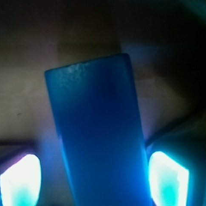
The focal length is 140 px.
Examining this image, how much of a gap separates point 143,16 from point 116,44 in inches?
0.76

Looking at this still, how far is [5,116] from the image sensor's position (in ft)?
0.226

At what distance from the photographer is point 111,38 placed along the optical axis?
70mm

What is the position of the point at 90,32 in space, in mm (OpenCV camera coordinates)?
(-6, -35, 69)

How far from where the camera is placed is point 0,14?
64 mm

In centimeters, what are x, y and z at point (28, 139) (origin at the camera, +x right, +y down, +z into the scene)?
(-4.0, 2.0, 7.1)

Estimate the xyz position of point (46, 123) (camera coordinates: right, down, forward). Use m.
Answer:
(-0.030, 0.011, 0.071)

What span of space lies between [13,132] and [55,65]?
0.043 metres

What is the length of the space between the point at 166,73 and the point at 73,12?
0.182ft

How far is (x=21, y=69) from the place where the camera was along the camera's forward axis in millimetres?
68

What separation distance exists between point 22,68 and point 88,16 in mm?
42

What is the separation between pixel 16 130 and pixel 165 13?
9.8 cm

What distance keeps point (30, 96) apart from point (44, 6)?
4.6cm

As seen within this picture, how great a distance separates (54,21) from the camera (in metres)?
0.067

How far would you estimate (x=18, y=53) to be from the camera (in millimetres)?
67

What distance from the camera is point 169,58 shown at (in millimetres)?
73

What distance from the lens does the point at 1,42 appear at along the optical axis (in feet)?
0.215

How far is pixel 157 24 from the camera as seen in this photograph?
0.232 feet
